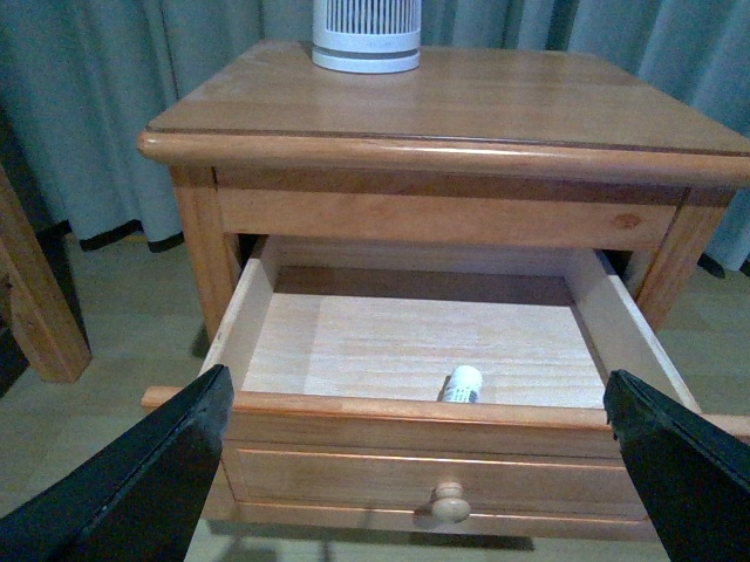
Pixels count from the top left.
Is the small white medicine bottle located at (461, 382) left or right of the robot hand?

Right, I think.

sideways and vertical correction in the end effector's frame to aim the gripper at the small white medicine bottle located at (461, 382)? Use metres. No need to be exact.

It's 0.06 m to the right and 0.20 m down.

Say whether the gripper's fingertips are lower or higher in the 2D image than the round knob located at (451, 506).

In the 2D image, the gripper's fingertips appear higher than the round knob located at (451, 506).

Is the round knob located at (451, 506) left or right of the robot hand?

Right, I think.

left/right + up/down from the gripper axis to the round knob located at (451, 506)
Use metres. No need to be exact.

The alignment correction needed for the round knob located at (451, 506) in the gripper frame is 0.04 m to the right and 0.20 m down.

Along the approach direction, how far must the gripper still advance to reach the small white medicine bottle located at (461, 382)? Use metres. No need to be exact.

About 0.22 m, forward only.

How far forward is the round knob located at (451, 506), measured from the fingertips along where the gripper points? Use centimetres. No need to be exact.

Approximately 11 cm.

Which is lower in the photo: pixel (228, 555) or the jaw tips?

In the photo, pixel (228, 555) appears lower than the jaw tips.

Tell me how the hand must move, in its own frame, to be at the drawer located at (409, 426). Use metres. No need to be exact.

Measured from the fingertips in the gripper's own frame, the drawer located at (409, 426) lies 0.01 m to the right, 0.14 m down and 0.12 m forward.

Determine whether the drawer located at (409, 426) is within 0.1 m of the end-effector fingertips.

No

